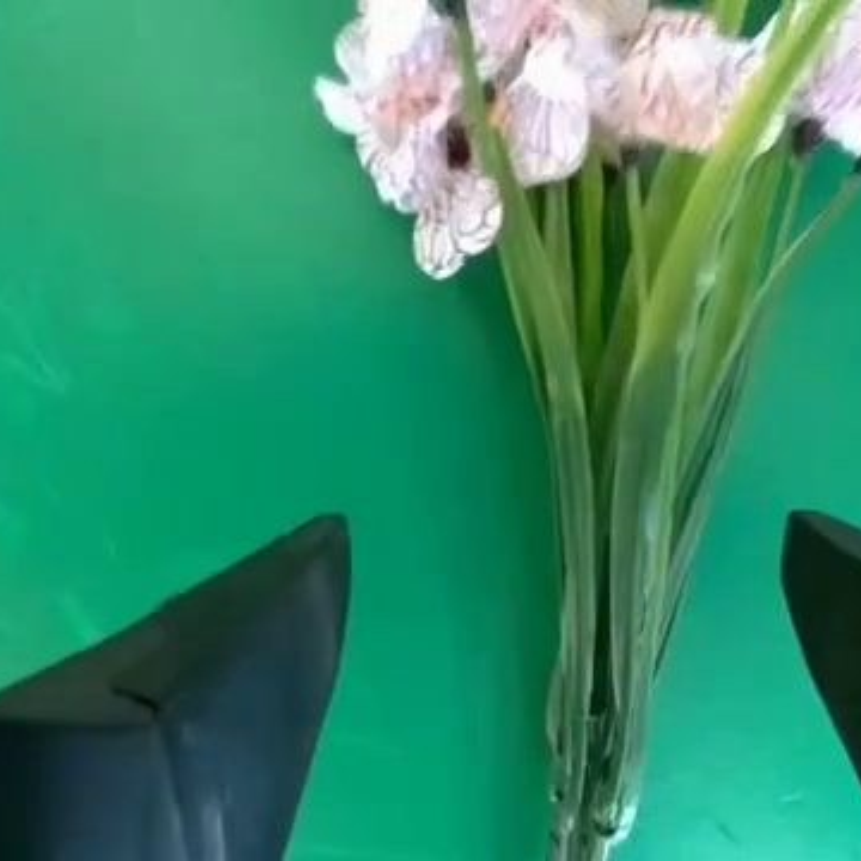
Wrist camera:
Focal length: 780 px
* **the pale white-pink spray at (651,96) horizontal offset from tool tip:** 0.015 m right
